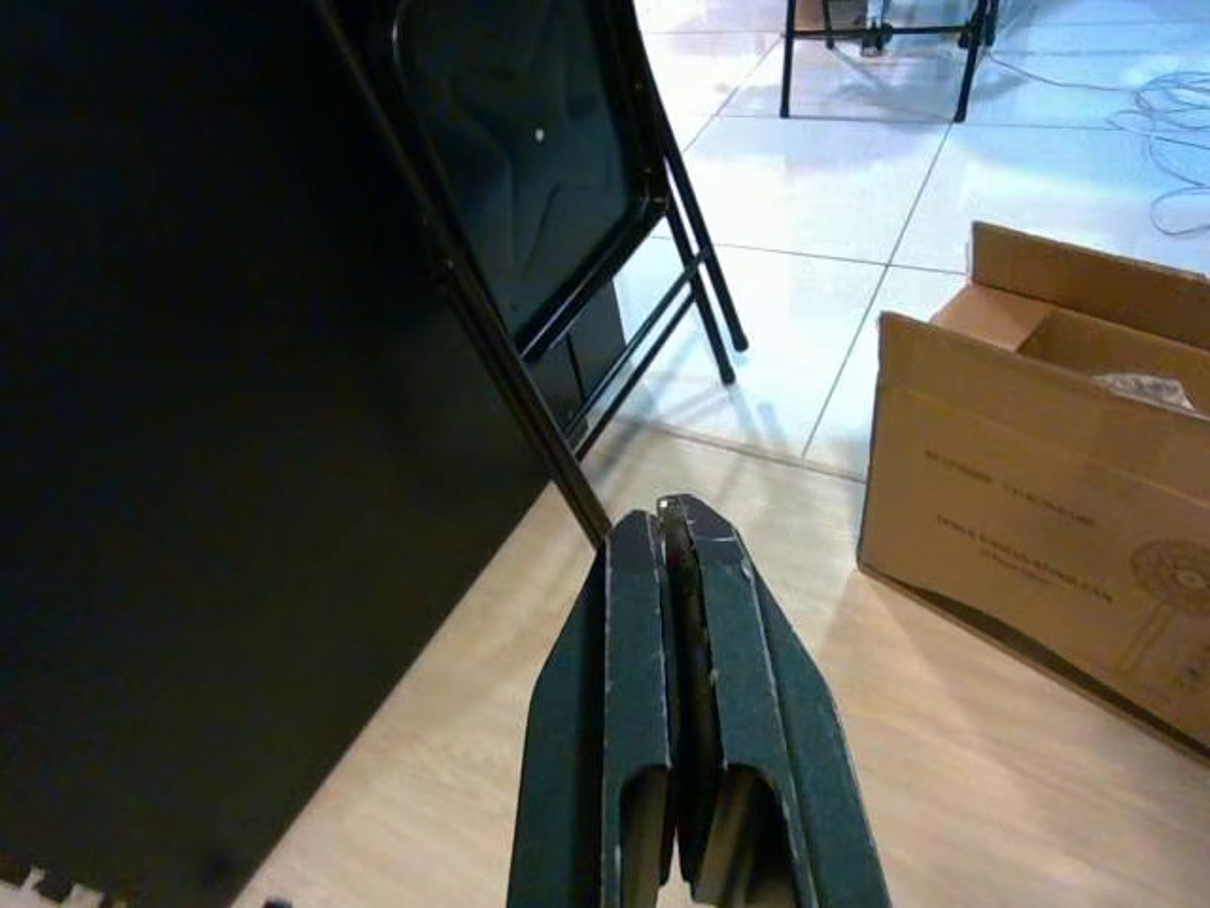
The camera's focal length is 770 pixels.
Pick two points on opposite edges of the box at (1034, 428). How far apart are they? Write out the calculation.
Real size ≈ 42.8 cm
Endpoints: (1034, 237), (1034, 659)
Size in the image = 659 - 237 = 422 px
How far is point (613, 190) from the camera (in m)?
0.944
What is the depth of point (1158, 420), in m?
0.514
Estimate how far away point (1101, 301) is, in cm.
67.4
